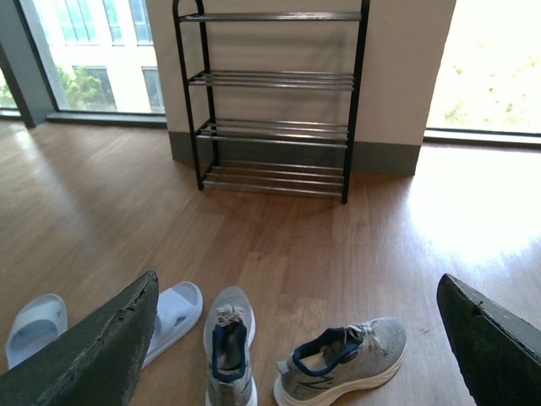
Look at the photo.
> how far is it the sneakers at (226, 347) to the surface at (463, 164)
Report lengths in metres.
1.26
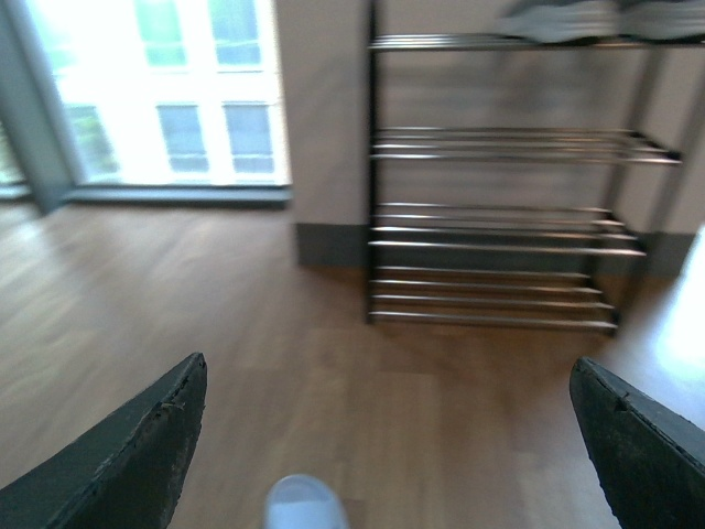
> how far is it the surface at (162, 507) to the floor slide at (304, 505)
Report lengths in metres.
0.59
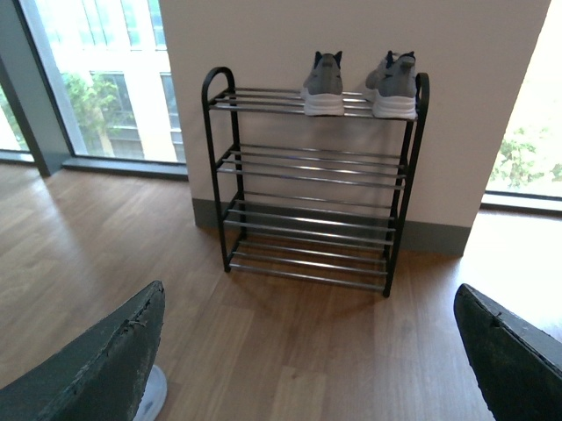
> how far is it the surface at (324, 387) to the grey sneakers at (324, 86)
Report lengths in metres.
0.59
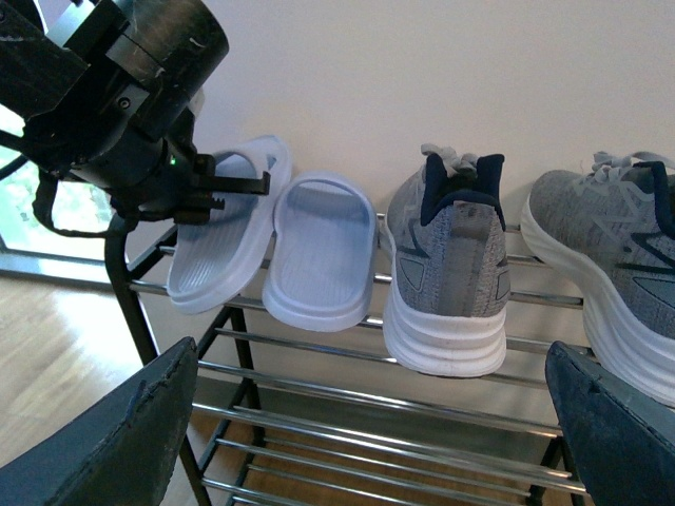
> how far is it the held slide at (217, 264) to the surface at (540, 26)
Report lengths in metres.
0.35
